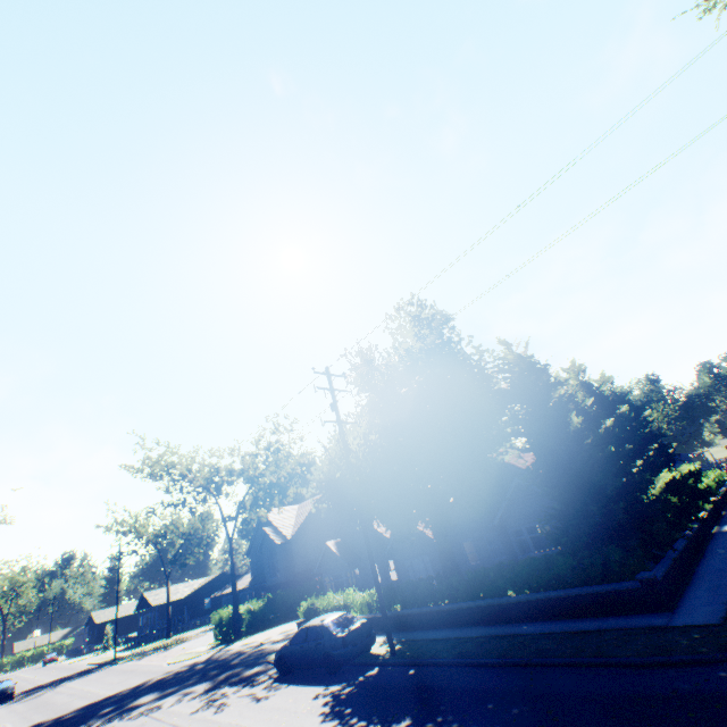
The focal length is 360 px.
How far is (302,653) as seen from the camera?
1440cm

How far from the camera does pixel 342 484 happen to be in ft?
60.4

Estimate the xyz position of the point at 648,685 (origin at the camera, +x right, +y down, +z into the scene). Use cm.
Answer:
(552, 624, 705)

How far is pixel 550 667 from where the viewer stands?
8992 millimetres

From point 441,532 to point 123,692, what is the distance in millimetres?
20775

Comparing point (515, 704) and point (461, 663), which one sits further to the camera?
point (461, 663)

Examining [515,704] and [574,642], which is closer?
[515,704]

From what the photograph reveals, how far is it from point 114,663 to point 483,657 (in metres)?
45.4

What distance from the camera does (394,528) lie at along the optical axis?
52.6ft

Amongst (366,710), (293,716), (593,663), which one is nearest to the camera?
(593,663)

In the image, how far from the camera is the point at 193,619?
57.3 metres

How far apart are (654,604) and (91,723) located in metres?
23.1

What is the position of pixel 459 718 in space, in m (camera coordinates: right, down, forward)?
(2.05, 7.60, 7.78)

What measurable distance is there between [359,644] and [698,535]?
1582cm

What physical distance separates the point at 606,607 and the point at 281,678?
1250 cm

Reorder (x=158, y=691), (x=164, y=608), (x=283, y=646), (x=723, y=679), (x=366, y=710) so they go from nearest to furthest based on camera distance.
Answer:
(x=723, y=679), (x=366, y=710), (x=283, y=646), (x=158, y=691), (x=164, y=608)

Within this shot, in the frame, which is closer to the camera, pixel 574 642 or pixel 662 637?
pixel 662 637

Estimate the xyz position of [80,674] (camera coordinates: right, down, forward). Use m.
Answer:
(-28.73, 31.49, 36.84)

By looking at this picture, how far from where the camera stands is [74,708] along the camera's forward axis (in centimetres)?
2052

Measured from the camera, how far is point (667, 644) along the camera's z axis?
817cm

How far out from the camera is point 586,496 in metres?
14.3

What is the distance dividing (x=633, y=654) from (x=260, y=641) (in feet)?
82.6

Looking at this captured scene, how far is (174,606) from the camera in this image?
6328 cm
